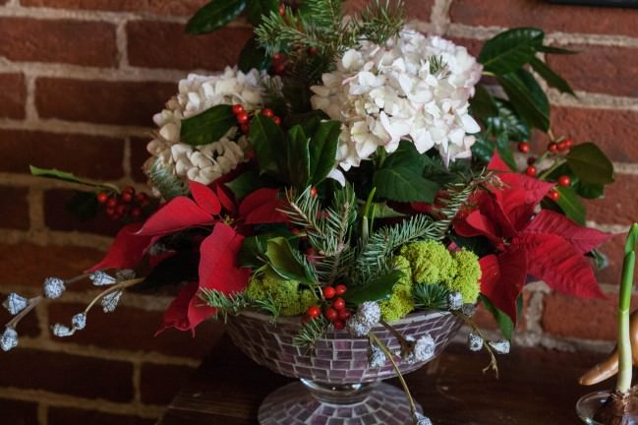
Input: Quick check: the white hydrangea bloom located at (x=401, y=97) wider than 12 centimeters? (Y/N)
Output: Y.
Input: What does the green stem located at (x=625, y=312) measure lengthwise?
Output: 17.3 centimeters.
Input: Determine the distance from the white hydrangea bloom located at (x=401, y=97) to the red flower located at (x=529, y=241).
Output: 18.9 centimeters.
